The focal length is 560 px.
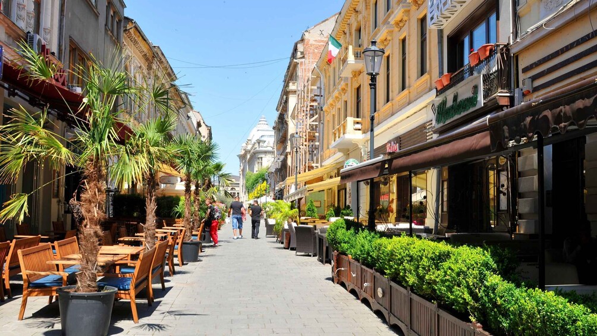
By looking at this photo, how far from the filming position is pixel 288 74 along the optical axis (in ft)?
221

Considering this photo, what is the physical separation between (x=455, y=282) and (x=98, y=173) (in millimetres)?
4315

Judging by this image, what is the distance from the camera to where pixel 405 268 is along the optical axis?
260 inches

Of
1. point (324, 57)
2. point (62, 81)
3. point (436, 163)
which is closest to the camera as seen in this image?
point (436, 163)

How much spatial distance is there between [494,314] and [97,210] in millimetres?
4636

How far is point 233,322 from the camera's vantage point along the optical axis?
300 inches

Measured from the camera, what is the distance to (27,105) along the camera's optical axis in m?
16.0

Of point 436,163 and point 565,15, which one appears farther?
point 565,15

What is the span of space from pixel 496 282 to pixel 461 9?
11.6 metres

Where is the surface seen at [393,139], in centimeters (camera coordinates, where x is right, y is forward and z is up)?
(350, 2045, 105)

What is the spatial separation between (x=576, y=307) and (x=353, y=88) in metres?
25.3

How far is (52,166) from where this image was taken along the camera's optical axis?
332 inches

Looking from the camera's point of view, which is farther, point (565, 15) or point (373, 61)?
point (373, 61)

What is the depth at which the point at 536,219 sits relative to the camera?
437 inches

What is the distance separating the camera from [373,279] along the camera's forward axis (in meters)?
8.27

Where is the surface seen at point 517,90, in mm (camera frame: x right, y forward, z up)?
(4556, 11539, 1620)

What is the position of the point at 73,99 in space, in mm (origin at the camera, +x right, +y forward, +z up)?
(-4850, 11961, 1486)

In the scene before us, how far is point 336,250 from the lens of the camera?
452 inches

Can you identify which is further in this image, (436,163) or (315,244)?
(315,244)

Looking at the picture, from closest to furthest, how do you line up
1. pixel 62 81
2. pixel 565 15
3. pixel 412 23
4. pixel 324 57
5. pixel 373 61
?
1. pixel 565 15
2. pixel 373 61
3. pixel 62 81
4. pixel 412 23
5. pixel 324 57

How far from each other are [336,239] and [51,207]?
10657mm

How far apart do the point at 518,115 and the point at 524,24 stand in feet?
27.2

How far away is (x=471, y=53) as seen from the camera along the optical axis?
44.2ft
